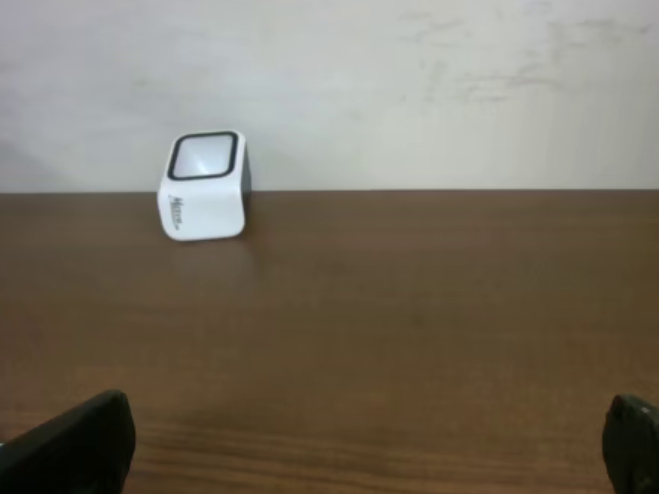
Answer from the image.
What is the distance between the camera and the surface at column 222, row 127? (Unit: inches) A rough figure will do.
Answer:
25 in, roughly.
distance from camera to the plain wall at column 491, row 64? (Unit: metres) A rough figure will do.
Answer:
About 0.53 m.
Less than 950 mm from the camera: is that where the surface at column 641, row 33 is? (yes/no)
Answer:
yes
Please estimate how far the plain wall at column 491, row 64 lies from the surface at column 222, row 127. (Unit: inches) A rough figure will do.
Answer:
About 13 in apart.
